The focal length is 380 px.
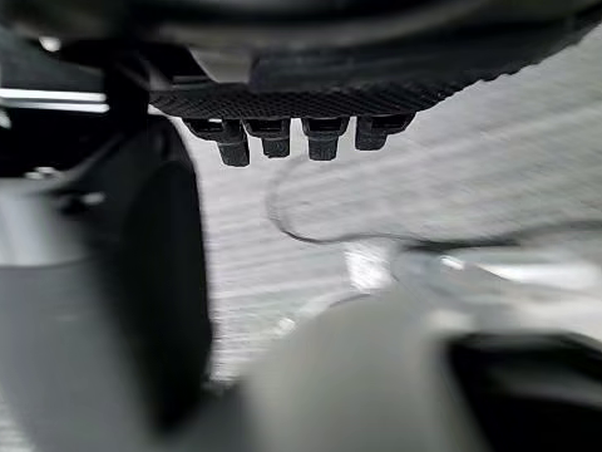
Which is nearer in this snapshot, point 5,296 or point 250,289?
point 5,296

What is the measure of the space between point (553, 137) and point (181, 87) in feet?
2.095

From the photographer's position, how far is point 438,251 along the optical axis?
0.614 meters

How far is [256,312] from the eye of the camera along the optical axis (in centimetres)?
72.6

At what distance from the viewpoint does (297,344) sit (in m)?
0.072

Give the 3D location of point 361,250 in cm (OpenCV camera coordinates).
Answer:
(10.4, 4.3, 65.8)

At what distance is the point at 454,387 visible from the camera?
2.95 inches

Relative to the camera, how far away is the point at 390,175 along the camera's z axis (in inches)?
25.22

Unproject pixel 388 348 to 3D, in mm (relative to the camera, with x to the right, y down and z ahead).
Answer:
(18, 25, 78)

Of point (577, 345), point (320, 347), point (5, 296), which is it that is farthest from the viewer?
point (577, 345)

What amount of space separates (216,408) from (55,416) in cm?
2.6

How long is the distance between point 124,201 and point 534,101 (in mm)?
662

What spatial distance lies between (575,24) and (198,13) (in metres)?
0.050

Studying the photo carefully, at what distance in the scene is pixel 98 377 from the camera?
5.7 cm

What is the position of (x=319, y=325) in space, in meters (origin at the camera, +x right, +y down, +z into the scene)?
(0.004, 0.022, 0.085)

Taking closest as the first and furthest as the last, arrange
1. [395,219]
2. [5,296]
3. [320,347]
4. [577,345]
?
[5,296] < [320,347] < [577,345] < [395,219]

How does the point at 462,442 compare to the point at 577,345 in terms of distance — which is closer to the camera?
the point at 462,442

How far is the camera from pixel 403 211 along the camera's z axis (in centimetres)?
63.3

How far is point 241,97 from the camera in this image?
2.96 inches

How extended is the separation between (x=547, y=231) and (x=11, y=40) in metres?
0.652

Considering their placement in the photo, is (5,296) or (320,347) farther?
(320,347)

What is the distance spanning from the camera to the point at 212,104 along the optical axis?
0.251ft
